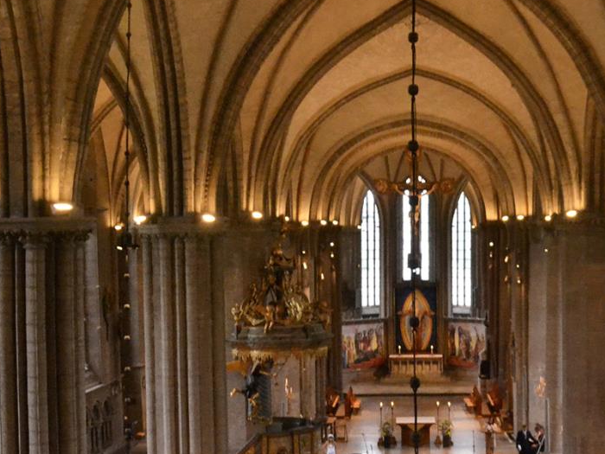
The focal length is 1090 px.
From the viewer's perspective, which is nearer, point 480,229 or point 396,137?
point 396,137

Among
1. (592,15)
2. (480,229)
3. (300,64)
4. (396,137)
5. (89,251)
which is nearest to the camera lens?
(592,15)

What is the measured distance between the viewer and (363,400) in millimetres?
49594

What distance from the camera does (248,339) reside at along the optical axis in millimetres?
20551

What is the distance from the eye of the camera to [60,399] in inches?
520

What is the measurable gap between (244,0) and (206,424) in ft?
24.6

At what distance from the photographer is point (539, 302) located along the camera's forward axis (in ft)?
115

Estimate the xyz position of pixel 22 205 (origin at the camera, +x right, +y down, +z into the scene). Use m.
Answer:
(-3.19, -0.26, 13.04)

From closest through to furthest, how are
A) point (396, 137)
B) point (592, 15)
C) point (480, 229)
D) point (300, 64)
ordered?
point (592, 15) < point (300, 64) < point (396, 137) < point (480, 229)

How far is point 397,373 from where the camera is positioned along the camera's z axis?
56128 mm

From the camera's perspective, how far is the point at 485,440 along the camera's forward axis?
39.3 meters

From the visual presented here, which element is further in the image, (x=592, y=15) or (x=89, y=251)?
(x=89, y=251)

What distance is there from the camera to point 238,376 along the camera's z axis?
32940 millimetres

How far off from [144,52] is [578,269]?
1311 cm

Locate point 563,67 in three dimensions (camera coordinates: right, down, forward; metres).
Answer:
(5.82, -3.56, 23.85)

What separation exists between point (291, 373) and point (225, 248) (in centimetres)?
1876

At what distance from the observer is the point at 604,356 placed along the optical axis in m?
26.7

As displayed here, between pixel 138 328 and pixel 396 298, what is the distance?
25.0 meters

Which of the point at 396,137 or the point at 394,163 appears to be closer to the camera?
the point at 396,137

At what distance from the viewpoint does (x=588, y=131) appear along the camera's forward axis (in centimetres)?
2482

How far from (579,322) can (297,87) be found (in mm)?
9077

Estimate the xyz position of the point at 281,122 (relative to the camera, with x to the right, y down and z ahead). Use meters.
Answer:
(-0.50, -2.59, 27.12)

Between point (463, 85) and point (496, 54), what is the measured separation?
7.14 meters
